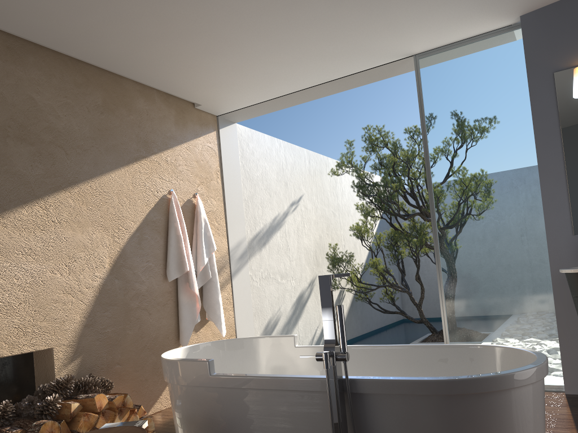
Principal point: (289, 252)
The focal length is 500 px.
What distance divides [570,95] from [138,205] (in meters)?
3.67

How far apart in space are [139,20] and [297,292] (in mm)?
4130

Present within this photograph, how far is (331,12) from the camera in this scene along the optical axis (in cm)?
365

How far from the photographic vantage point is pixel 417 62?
452 centimetres

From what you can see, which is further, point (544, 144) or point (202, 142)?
point (202, 142)

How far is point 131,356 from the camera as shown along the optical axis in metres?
4.27

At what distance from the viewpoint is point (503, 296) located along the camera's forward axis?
417cm

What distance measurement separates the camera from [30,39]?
364 centimetres

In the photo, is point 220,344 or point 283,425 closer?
point 283,425

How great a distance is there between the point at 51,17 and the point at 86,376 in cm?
259

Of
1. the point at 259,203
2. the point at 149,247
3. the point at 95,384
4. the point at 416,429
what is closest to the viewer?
the point at 416,429

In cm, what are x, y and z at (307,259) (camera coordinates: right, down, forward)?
(26, 10, 718)

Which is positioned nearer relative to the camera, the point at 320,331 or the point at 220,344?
the point at 220,344

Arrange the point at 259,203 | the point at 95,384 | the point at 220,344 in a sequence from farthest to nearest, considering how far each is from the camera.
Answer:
the point at 259,203, the point at 95,384, the point at 220,344

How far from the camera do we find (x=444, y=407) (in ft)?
6.46

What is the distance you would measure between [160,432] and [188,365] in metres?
1.54

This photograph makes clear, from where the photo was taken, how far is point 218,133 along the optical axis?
5690 millimetres

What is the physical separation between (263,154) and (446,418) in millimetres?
4984

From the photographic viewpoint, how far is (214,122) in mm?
5628

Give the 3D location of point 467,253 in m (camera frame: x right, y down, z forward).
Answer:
(1.54, 0.01, 4.32)

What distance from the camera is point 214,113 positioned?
5.57 m

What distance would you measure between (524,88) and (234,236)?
128 inches

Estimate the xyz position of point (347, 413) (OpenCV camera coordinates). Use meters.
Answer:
(0.26, 0.70, 2.16)
